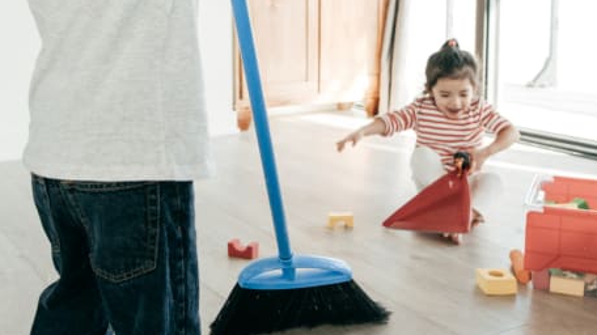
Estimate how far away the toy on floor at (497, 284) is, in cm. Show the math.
Edge pixels: (476, 283), (518, 283)
True span ~ 9.1 cm
Span in pixels = 518 - 476 = 42 px
Focal length ~ 790 px
Distance from the camera = focal length * true span / span in pixels = 790 * 9.1 / 42 = 171.2 cm
